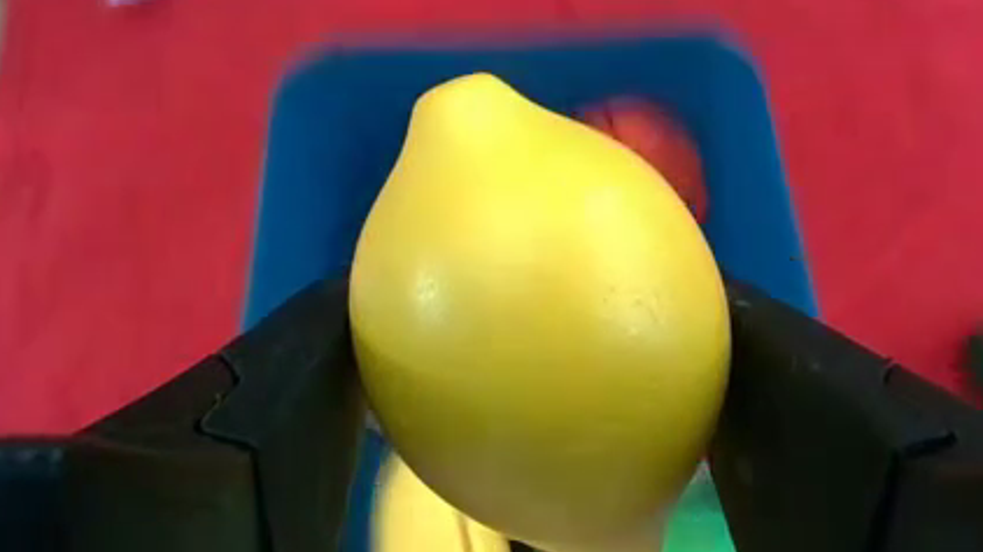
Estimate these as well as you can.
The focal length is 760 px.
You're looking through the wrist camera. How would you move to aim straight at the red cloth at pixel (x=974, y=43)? Right 17.5 cm; up 0.5 cm
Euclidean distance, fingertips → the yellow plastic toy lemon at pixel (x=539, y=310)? Approx. 3.3 cm
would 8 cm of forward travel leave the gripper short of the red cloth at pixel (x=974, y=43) Yes
